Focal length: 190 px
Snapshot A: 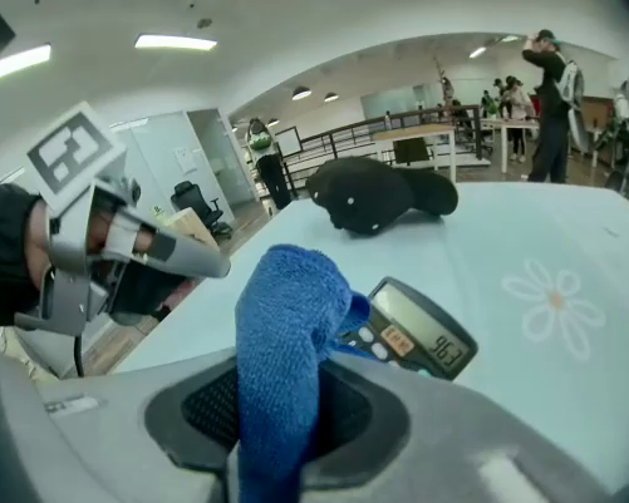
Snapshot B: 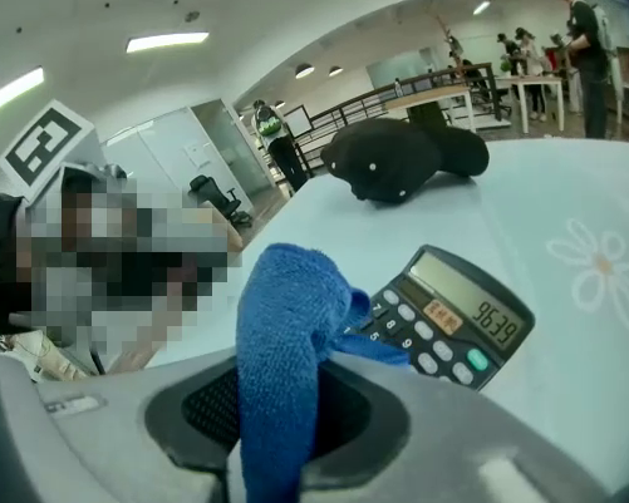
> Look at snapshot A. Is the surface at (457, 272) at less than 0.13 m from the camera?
no
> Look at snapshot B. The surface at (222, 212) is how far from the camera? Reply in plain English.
2.77 m.
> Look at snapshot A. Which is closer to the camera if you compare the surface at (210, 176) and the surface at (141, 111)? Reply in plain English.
It's the surface at (141, 111).
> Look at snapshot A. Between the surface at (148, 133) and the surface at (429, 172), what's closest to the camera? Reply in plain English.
It looks like the surface at (429, 172) is nearer.
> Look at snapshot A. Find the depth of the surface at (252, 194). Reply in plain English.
Looks like 4.31 m.
